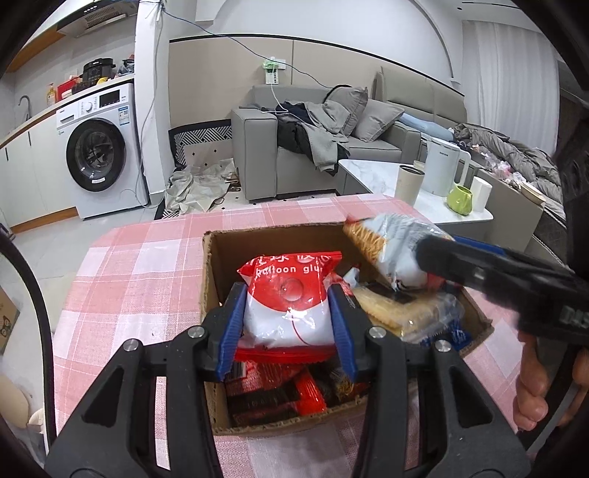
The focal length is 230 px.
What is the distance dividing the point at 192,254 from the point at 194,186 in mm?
1536

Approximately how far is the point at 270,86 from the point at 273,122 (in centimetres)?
89.2

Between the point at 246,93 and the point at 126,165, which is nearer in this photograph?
the point at 126,165

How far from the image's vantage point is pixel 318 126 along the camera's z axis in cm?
156.6

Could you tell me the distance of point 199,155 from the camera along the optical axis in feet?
6.853

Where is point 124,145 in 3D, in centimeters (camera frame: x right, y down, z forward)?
(-113.2, -59.2, 116.9)

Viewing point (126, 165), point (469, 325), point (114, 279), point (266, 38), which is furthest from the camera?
point (266, 38)

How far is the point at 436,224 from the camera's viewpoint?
742 millimetres

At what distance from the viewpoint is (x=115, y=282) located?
312 mm

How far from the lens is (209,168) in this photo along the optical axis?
2.111 meters

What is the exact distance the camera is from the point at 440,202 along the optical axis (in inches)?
35.73

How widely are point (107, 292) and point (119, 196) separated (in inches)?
58.96

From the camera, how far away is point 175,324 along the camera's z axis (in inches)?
10.63

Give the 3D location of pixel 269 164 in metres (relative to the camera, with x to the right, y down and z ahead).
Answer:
(-0.124, -0.425, 1.402)

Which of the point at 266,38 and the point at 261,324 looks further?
the point at 266,38

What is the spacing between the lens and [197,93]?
5.748 feet

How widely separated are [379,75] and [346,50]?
54.2cm

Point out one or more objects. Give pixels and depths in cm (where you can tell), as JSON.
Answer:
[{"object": "noodle bag", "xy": [390, 254]}, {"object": "open cardboard box", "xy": [258, 243], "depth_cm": 24.7}]
